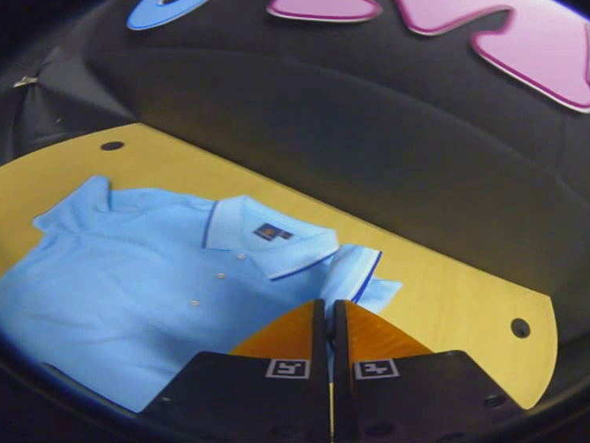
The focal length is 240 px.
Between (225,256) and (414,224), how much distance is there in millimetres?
280

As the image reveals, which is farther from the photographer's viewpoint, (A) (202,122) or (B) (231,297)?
(A) (202,122)

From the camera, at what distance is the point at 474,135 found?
0.621 ft

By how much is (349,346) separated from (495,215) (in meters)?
0.298

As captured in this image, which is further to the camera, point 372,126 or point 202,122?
point 202,122

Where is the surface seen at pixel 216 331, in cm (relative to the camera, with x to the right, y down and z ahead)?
(-7.6, 11.4, 19.0)

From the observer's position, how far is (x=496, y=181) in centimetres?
20.8

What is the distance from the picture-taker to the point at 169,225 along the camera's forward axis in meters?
0.275

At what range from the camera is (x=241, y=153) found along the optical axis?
0.418 metres

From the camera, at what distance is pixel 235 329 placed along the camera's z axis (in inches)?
7.77

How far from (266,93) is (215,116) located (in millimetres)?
133

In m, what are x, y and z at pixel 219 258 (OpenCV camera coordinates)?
(-0.087, 0.048, 0.261)

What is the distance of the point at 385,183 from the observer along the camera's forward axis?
31.0cm

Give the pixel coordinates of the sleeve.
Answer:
(359, 272)

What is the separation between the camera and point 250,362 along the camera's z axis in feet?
0.230

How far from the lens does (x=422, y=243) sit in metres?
0.368

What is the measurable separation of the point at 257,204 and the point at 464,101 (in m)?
0.319

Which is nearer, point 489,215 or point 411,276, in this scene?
point 489,215
